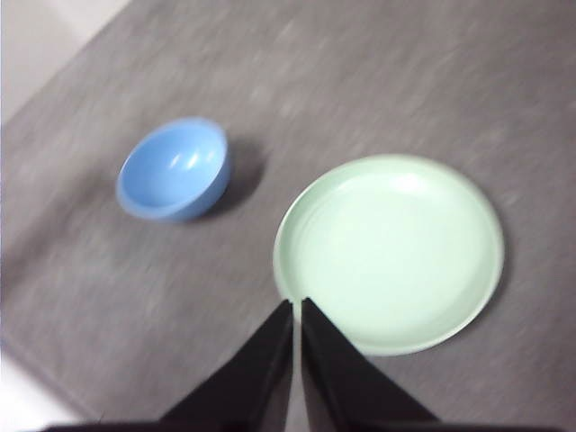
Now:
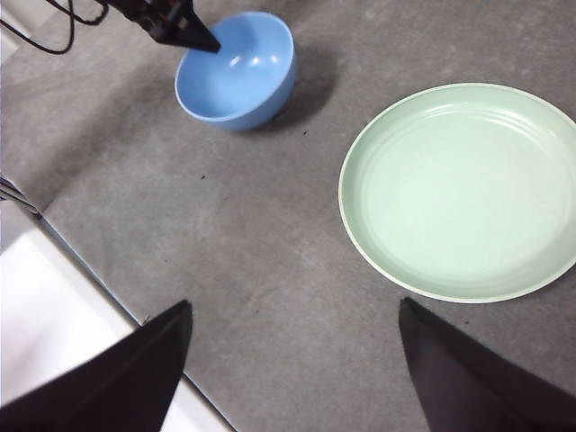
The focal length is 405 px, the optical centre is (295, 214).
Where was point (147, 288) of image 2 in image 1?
[97, 389]
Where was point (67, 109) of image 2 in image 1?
[10, 220]
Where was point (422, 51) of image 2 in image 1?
[334, 135]
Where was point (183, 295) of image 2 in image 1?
[136, 387]
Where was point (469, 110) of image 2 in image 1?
[378, 180]
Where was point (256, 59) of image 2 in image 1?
[190, 155]
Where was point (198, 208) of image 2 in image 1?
[145, 299]
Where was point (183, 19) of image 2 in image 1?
moved
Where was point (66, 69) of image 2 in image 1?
[8, 182]
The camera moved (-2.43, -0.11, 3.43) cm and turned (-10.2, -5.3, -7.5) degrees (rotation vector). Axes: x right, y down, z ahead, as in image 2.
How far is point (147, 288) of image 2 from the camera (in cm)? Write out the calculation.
Same point in image 1: (97, 389)
Lens distortion: small
Corrected for the turn = (97, 389) rotated by (10.2, 5.3, 7.5) degrees = (136, 282)
Parallax in x = 136 - 147 = -11 px
Pixels from centre = 136 - 295 = -159 px
Depth = (focal length * move right - pixels from centre * move ahead) / parallax = (405 * (-2.43) - (-159) * 3.43) / (-11) = (-984.15 - (-545.37)) / (-11) = -438.78 / (-11) = 39.9 cm
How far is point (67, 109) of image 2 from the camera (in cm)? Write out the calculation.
Same point in image 1: (10, 220)
Lens distortion: small
Corrected for the turn = (10, 220) rotated by (10.2, 5.3, 7.5) degrees = (64, 115)
Parallax in y = 115 - 109 = 6 px, too small to triangulate
Depth by eye ≈ 56.4 cm
